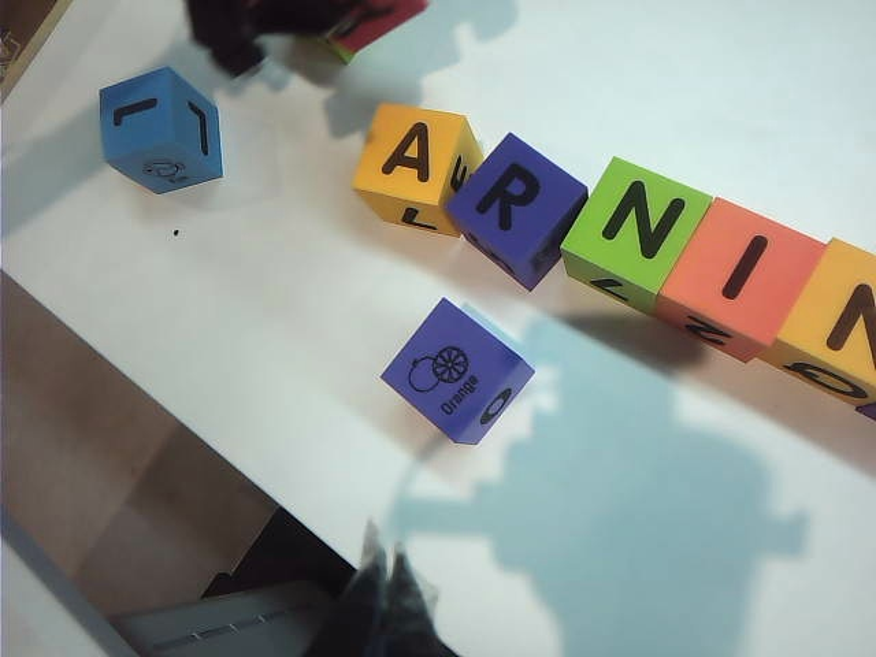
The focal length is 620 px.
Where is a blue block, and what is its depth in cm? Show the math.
Location: (159, 126)
Endpoints: (102, 145), (218, 116)
Size in the image = sqrt((218 - 102)^2 + (145 - 116)^2) = 120 px
Physical size ≈ 7.6 cm
Depth = focal length * physical size / size in the image = 620 * 7.6 / 120 = 39.3 cm
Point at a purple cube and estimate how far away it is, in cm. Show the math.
Location: (460, 377)
Endpoints: (424, 415), (489, 333)
Size in the image = sqrt((489 - 424)^2 + (415 - 333)^2) = 105 px
Physical size ≈ 5.1 cm
Depth = focal length * physical size / size in the image = 620 * 5.1 / 105 = 30.1 cm
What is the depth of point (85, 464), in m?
1.43
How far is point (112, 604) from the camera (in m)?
1.35
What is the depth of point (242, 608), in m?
0.79
